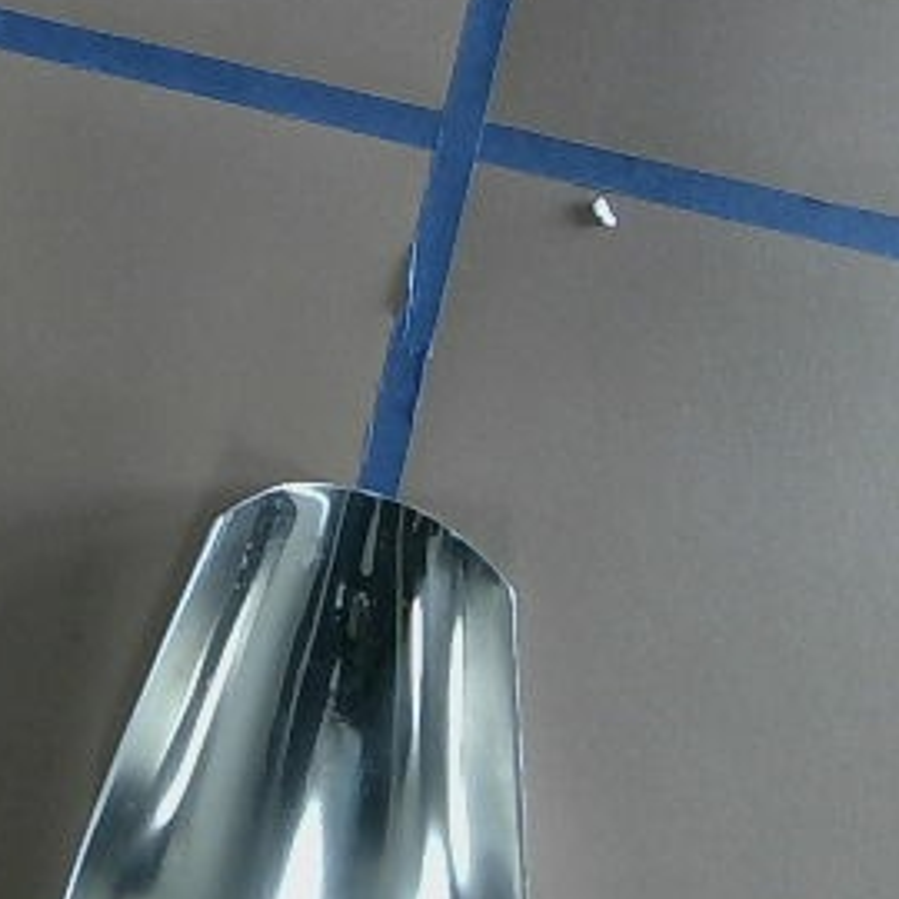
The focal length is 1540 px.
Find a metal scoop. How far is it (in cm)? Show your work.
Position in the image: (298, 874)
Opposite edges: (114, 764), (517, 764)
Apparent size = 517 - 114 = 403 px
Real size ≈ 9.0 cm
Distance = focal length × real size / apparent size = 1540 × 9.0 / 403 = 34.4 cm
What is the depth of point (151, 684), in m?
0.34
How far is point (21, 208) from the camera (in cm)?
37.4
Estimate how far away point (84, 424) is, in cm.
36.8
